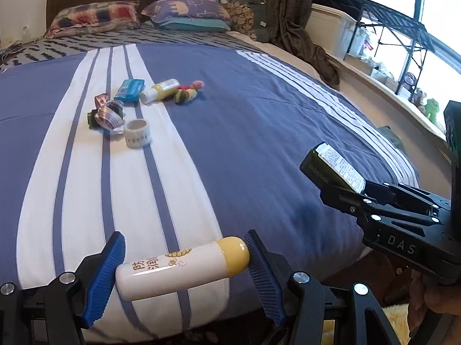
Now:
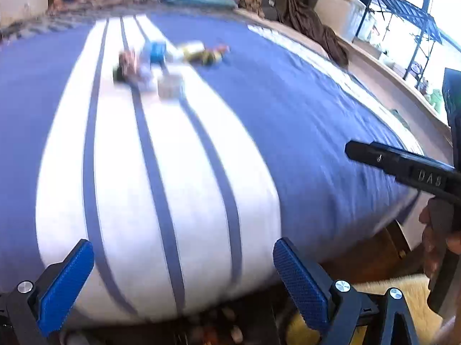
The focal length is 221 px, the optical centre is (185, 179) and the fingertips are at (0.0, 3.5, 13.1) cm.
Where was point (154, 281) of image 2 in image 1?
[112, 311]
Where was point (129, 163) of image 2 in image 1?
[90, 211]
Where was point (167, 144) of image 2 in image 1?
[123, 192]
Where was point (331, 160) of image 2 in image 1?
[291, 199]
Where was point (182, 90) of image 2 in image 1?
[147, 136]
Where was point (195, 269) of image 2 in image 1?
[145, 302]
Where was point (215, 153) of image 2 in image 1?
[164, 201]
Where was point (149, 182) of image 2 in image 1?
[104, 230]
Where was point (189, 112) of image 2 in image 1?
[150, 158]
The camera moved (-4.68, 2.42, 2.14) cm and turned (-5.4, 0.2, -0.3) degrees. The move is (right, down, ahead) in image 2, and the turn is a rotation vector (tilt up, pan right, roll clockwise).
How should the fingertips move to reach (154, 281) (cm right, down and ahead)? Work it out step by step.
Match in image 1: (112, 311)
Lens distortion: too large to triangulate
Depth ≈ 16.2 cm
Right of the camera ≈ -2.5 cm
Down from the camera ≈ 8.1 cm
Offset = (right, down, depth) − fingertips = (-2.5, 8.1, 16.2) − (0.0, 3.5, 13.1) = (-2.5, 4.6, 3.1) cm
Between the fingers? no
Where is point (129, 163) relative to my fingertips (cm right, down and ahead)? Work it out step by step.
Match in image 1: (90, 211)
Lens distortion: too large to triangulate
Depth ≈ 17.9 cm
Right of the camera ≈ -4.7 cm
Down from the camera ≈ -1.3 cm
Offset = (right, down, depth) − fingertips = (-4.7, -1.3, 17.9) − (0.0, 3.5, 13.1) = (-4.7, -4.8, 4.8) cm
Between the fingers? no
